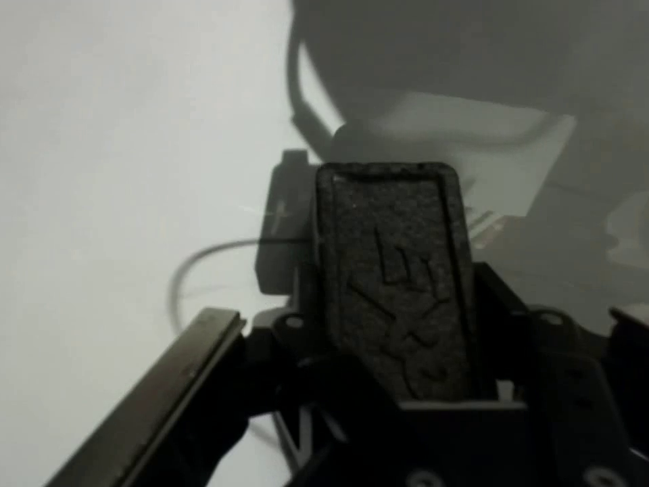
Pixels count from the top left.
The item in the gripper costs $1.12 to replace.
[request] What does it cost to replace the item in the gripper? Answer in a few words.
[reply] $1.12
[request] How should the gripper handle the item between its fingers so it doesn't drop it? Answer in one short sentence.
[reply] Keep a firm, even grip on both of its long sides.
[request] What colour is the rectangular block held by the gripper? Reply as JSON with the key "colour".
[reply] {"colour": "black"}
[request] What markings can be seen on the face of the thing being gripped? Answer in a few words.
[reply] Scratched or engraved lines
[request] How far apart, point to point, are point (371, 173) and point (587, 429) (inches)?
[reply] 4.0
[request] is the spot at (390, 224) closer than 10 in to the camera
Reply YES or NO.
[reply] YES
